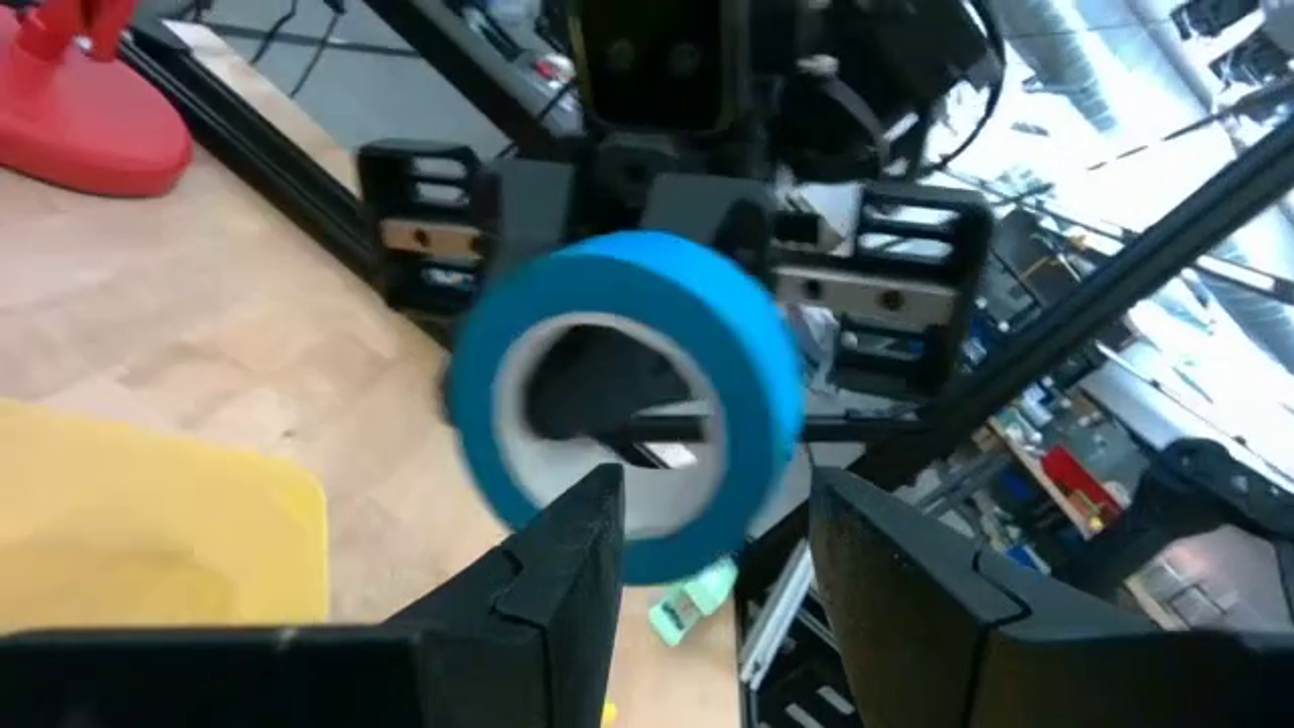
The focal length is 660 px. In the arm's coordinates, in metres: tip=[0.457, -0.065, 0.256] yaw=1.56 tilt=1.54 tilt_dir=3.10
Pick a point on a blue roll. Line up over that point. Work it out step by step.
Blue roll: at (639, 282)
Where the gripper would land: (712, 485)
Gap right in the image ≈ -0.032 m
Gap up in the image ≈ 0.002 m
Image right, in the arm's axes = (cos(yaw), sin(yaw)) = (cos(1.56), sin(1.56)) = (0.011, 1.000)
Image up, in the arm's axes = (-sin(yaw), cos(yaw)) = (-1.000, 0.011)
Move = gap right × image right + gap up × image up = -0.032 × (0.011, 1.000) + 0.002 × (-1.000, 0.011) = (-0.002, -0.032) m
Target = tip + move = (0.457, -0.065) + (-0.002, -0.032) = (0.455, -0.097) m
Distance to move = √((-0.002)² + (-0.032)²) = 0.032 m
Lined up already (within 0.02 m)? 0.032 ≥ 0.02, so no
